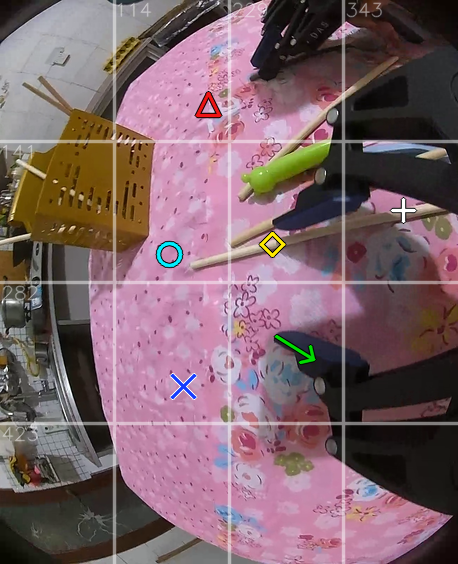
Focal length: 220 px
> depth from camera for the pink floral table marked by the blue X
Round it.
18 centimetres.
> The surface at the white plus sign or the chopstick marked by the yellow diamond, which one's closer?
The surface at the white plus sign.
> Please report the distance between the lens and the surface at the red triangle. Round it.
19 centimetres.
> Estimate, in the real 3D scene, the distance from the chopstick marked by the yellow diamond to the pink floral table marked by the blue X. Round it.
15 centimetres.
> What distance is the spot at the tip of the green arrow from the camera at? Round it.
8 centimetres.
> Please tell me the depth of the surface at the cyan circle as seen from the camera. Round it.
20 centimetres.
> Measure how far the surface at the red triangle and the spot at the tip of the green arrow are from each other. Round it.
26 centimetres.
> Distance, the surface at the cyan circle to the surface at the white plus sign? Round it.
19 centimetres.
